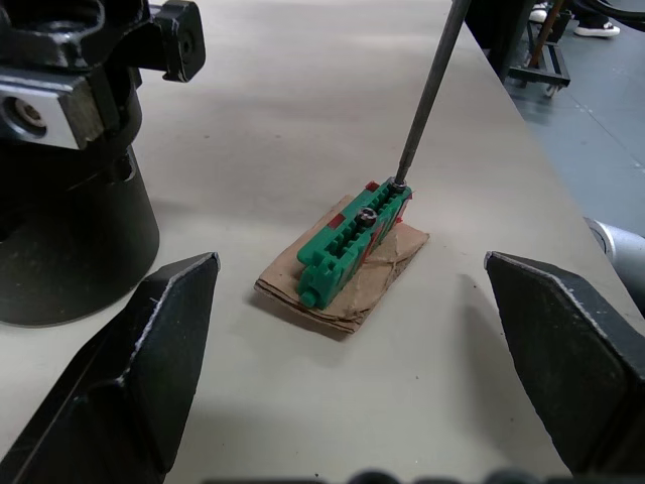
Between the spot at pixel column 421, row 462 and the small green tray at column 352, row 243, the distance is 50 millimetres.
A straight line from the spot at pixel column 216, row 334 to the spot at pixel column 304, row 35 would be 193 millimetres long.
The small green tray at column 352, row 243 appears at a camera distance of 99 millimetres.
